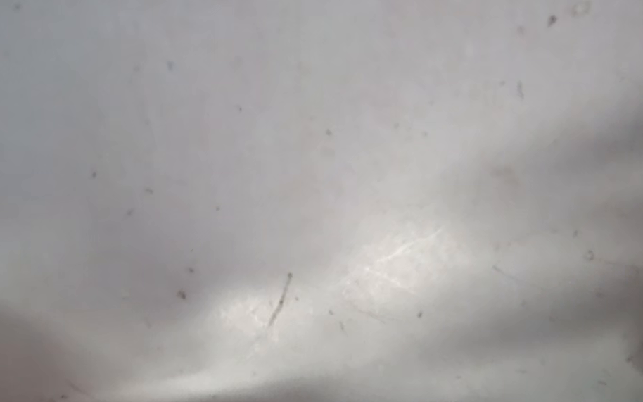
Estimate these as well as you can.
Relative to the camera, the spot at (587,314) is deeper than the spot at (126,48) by 3.1 cm.
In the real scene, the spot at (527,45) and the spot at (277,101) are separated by 4.7 cm, point to point.
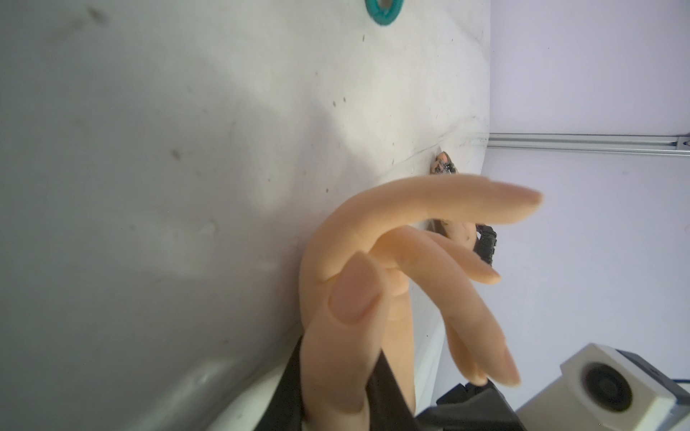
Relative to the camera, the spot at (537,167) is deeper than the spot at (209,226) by 57.6 cm.
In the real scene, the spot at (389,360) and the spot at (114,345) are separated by 9.8 cm, point to point.
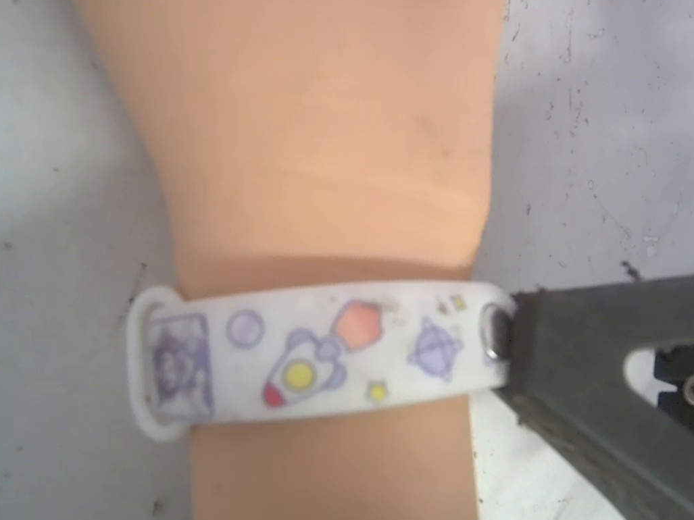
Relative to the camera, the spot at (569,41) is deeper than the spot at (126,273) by 6.5 cm.
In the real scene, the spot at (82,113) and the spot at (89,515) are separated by 7.1 cm, point to point.
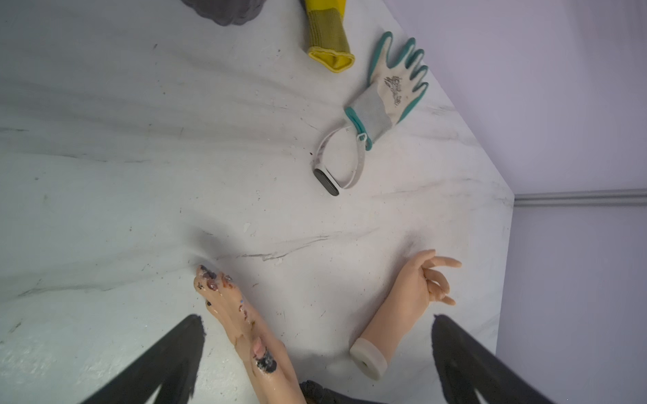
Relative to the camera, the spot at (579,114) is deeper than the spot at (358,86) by 12.2 cm.
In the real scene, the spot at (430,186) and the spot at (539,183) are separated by 48.4 cm, point to point.
